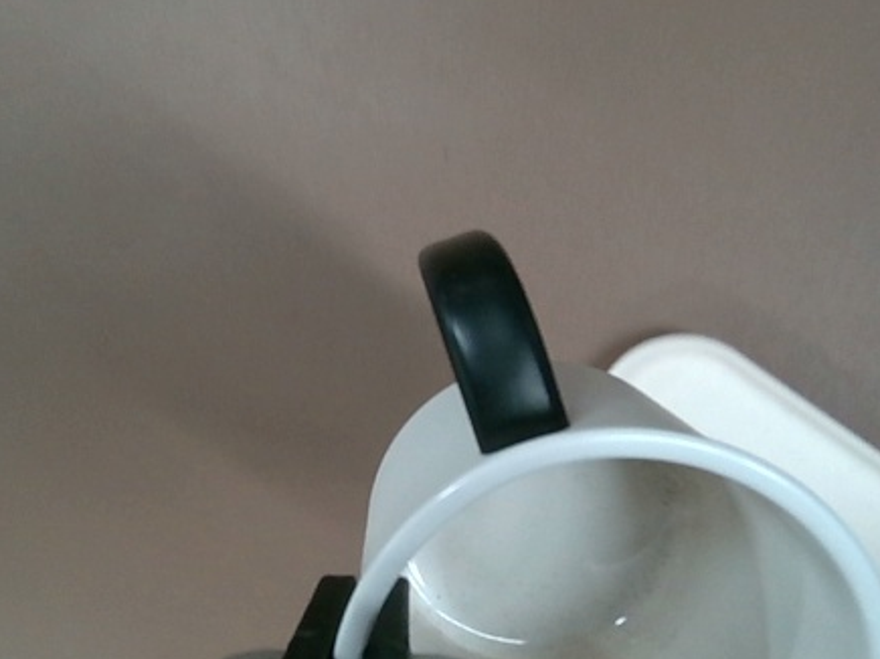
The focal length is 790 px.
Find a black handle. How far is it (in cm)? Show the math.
Location: (486, 336)
Edge pixels: (457, 235), (525, 438)
Apparent size = sqrt((525 - 457)**2 + (438 - 235)**2) = 214 px
Actual size ~ 3.7 cm
Depth = focal length * actual size / apparent size = 790 * 3.7 / 214 = 13.7 cm
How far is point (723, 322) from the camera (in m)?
0.315
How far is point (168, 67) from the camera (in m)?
0.342
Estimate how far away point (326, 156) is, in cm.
33.4
